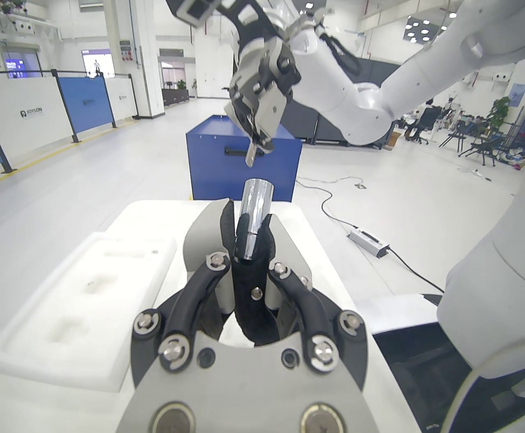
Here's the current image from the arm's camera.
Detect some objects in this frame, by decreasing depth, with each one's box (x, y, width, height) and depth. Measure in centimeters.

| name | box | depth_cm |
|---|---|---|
| black office chair | [410, 107, 31, 38] | 500.8 |
| white partition panel | [105, 76, 32, 45] | 481.0 |
| black office chair | [439, 121, 28, 32] | 475.0 |
| blue partition panel | [59, 77, 54, 56] | 377.8 |
| blue metal cabinet | [186, 115, 116, 87] | 69.0 |
| white foam tray | [0, 233, 176, 159] | 27.5 |

